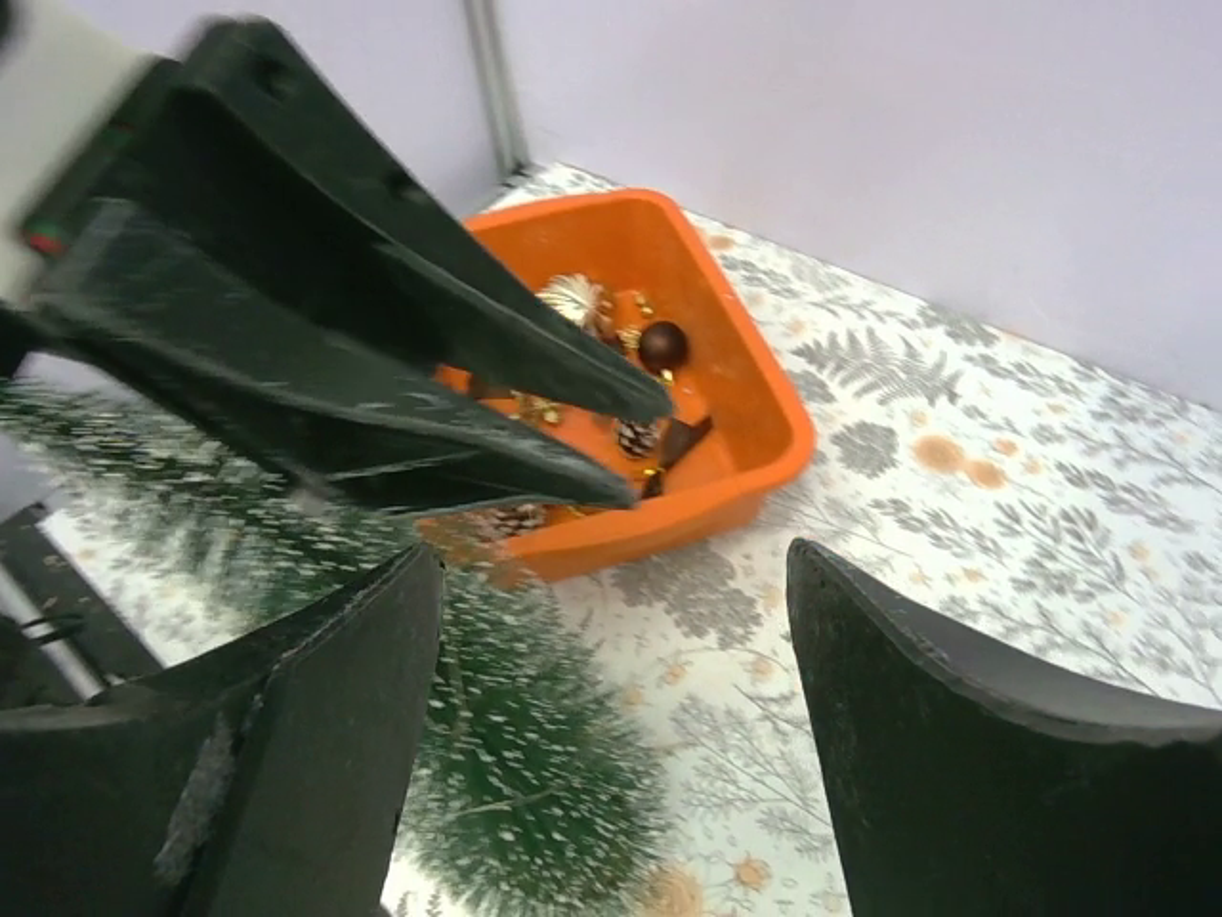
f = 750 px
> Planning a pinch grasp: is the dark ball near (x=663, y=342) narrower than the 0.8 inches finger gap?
No
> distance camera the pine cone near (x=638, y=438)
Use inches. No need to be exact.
Approx. 25 inches
